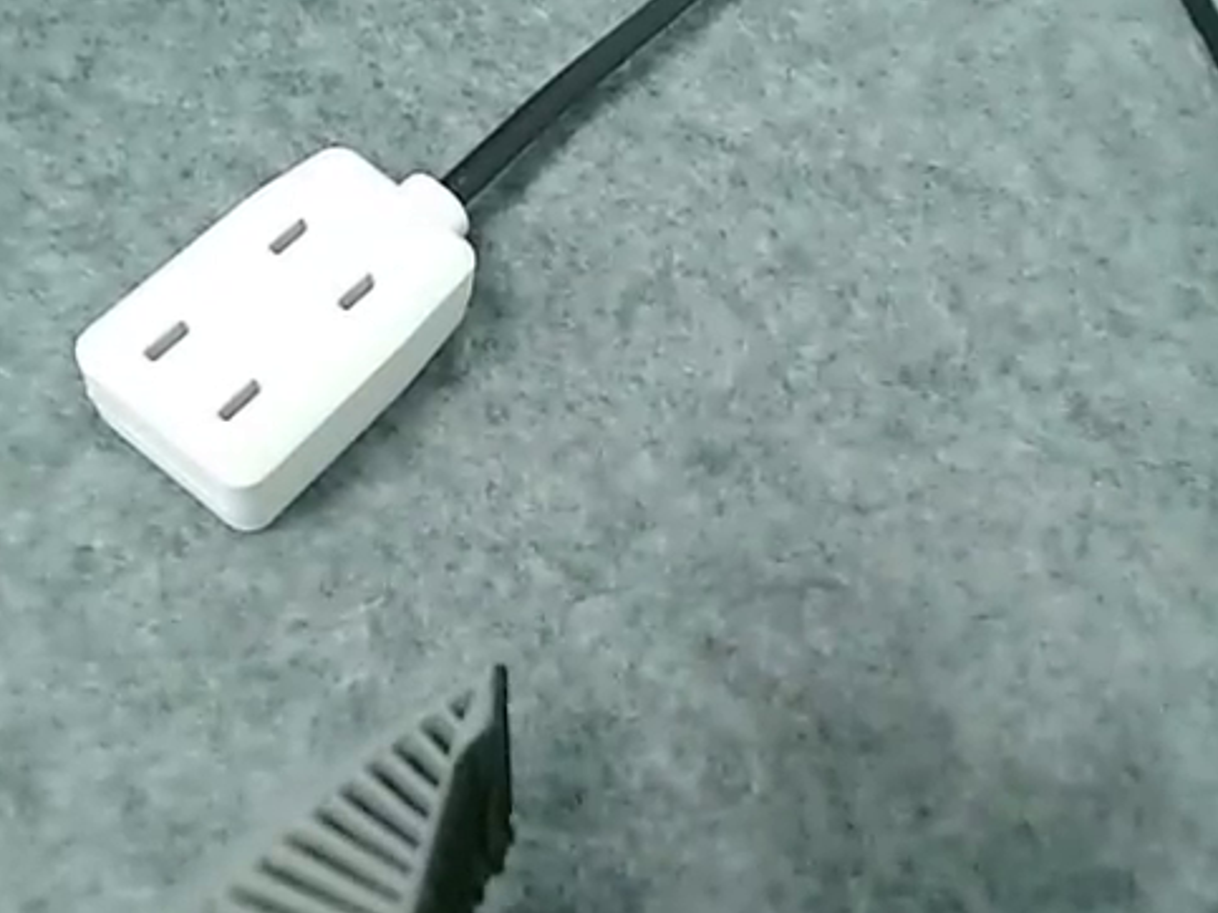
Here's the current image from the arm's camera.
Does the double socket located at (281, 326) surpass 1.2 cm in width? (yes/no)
Yes.

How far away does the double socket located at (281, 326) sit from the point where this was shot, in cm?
The double socket located at (281, 326) lies at roughly 13 cm from the camera.

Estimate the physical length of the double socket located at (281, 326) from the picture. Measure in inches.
The overall length of the double socket located at (281, 326) works out to 2 in.

